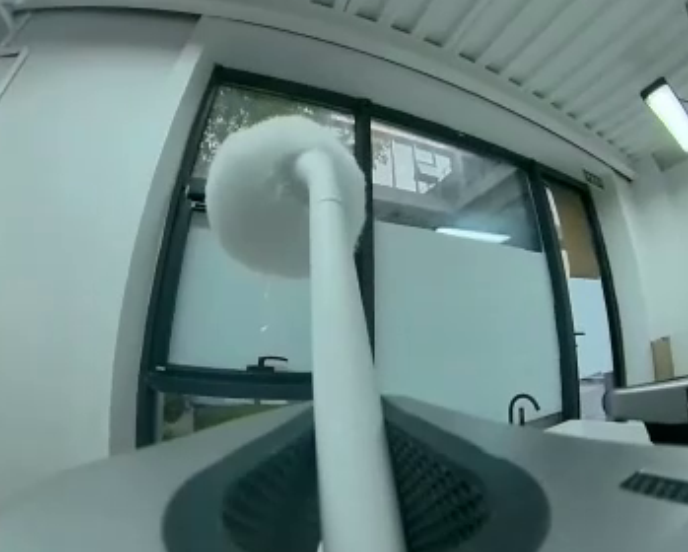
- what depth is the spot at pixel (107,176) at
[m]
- 1.568 m
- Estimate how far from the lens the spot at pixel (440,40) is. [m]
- 2.552 m
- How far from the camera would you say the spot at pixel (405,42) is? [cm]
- 244.4 cm
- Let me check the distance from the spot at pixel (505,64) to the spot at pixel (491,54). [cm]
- 24.3 cm
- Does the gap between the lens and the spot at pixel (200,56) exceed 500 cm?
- No
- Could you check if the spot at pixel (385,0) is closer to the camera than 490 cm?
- Yes
